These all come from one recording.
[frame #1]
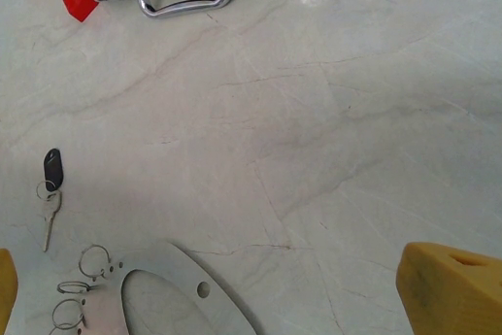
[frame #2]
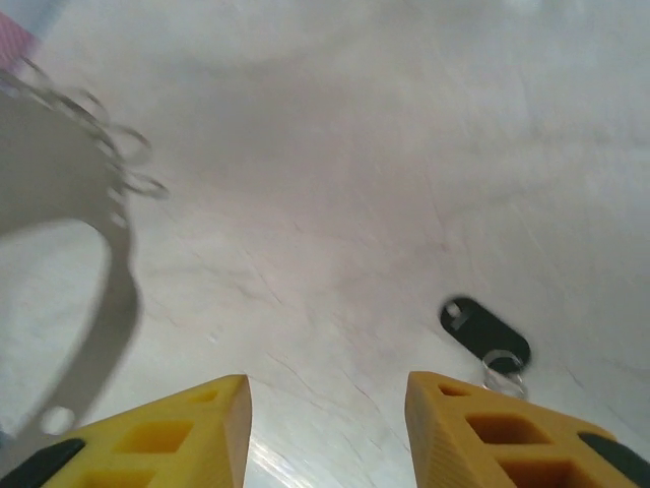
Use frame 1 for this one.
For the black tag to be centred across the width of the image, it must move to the right.
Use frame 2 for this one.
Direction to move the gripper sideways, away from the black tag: left.
